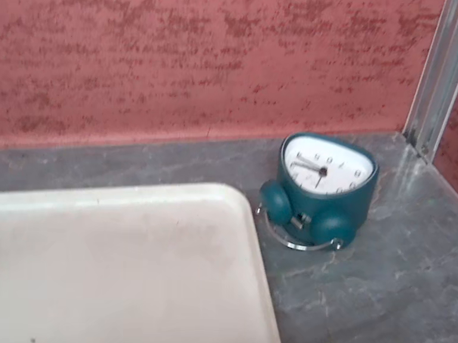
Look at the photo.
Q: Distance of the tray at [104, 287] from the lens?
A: 29.3 cm from the camera.
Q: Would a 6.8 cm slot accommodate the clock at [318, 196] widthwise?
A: no
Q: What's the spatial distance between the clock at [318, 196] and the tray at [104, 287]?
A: Somewhere around 17.2 cm.
